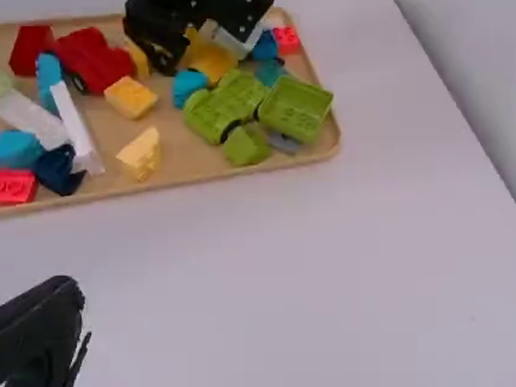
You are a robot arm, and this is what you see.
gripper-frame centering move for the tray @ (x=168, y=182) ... left by 13.3 cm, then down by 17.3 cm
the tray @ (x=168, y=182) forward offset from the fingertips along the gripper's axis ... 31.4 cm
